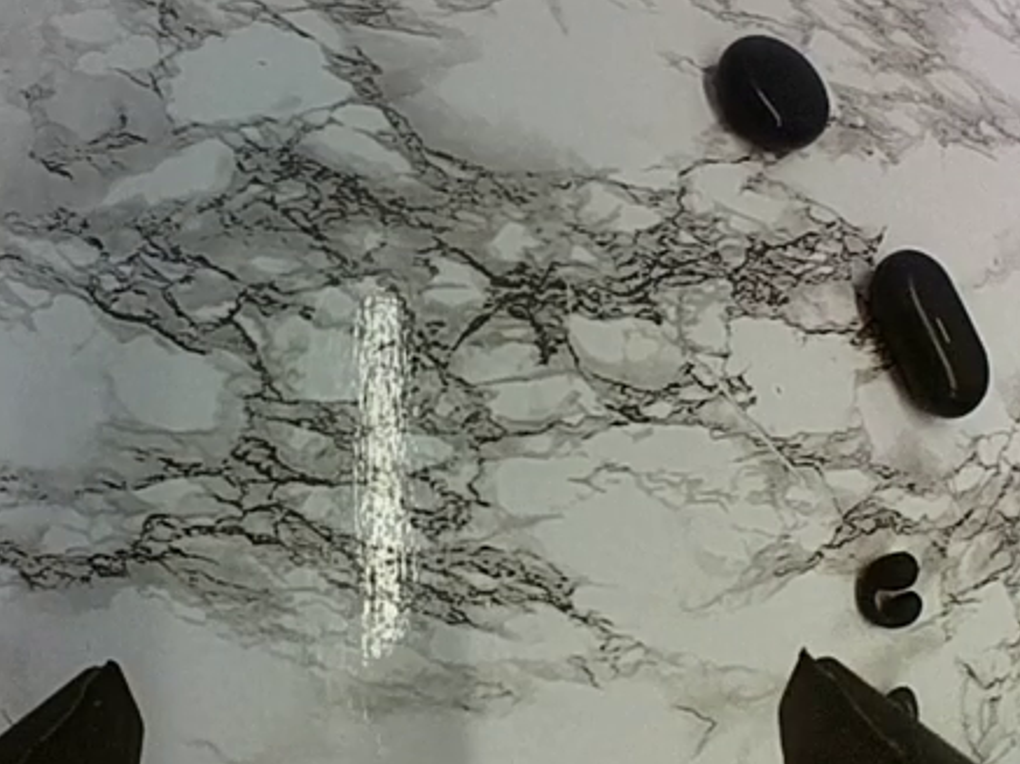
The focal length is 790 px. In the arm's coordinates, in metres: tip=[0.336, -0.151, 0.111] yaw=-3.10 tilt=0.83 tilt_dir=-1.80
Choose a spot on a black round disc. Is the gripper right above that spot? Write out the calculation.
Black round disc: pixel (769, 85)
Where the gripper would land: (352, 659)
Gap right in the image ≈ 0.148 m
Gap up in the image ≈ 0.190 m
Image right, in the arm's axes = (cos(yaw), sin(yaw)) = (cos(-3.10), sin(-3.10)) = (-0.999, -0.042)
Image up, in the arm's axes = (-sin(yaw), cos(yaw)) = (0.042, -0.999)
Move = gap right · image right + gap up · image up = 0.148 · (-0.999, -0.042) + 0.190 · (0.042, -0.999) = (-0.140, -0.196) m
Goal = tip + move = (0.336, -0.151) + (-0.140, -0.196) = (0.196, -0.347) m
Distance to move = √((-0.140)² + (-0.196)²) = 0.241 m
Lined up (within 0.02 m)? 0.241 ≥ 0.02, so no
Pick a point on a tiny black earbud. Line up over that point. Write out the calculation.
Tiny black earbud: pixel (888, 599)
Where the gripper would land: (352, 659)
Gap right in the image ≈ 0.176 m
Gap up in the image ≈ 0.003 m
Image right, in the arm's axes = (cos(yaw), sin(yaw)) = (cos(-3.10), sin(-3.10)) = (-0.999, -0.042)
Image up, in the arm's axes = (-sin(yaw), cos(yaw)) = (0.042, -0.999)
Move = gap right · image right + gap up · image up = 0.176 · (-0.999, -0.042) + 0.003 · (0.042, -0.999) = (-0.176, -0.010) m
Goal = tip + move = (0.336, -0.151) + (-0.176, -0.010) = (0.160, -0.161) m
Distance to move = √((-0.176)² + (-0.010)²) = 0.176 m
Lined up before the move (within 0.02 m)? 0.176 ≥ 0.02, so no
